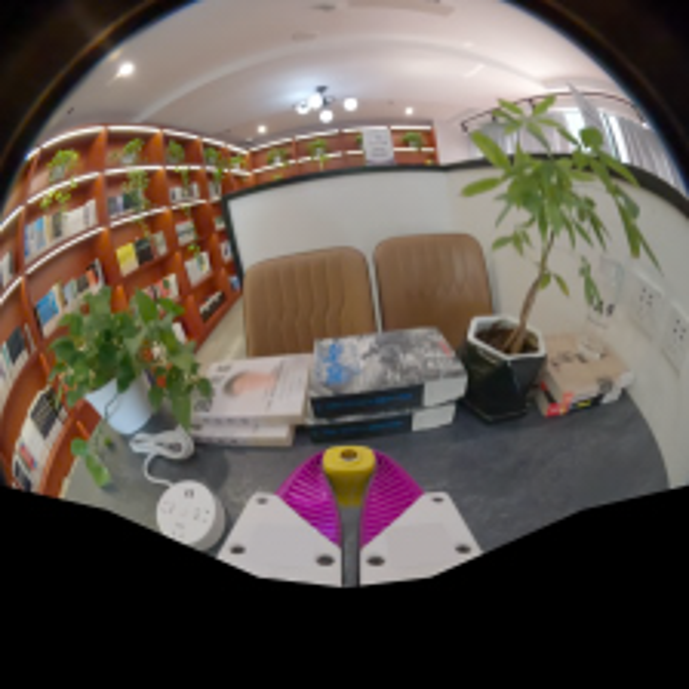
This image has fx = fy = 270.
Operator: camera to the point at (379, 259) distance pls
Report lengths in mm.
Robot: 839 mm
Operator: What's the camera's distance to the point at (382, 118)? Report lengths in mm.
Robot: 3180 mm
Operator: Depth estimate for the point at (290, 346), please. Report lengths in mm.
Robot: 868 mm
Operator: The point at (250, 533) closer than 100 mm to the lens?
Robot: yep
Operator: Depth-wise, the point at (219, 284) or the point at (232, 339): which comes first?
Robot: the point at (232, 339)
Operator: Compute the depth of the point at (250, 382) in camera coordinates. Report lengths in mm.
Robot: 424 mm
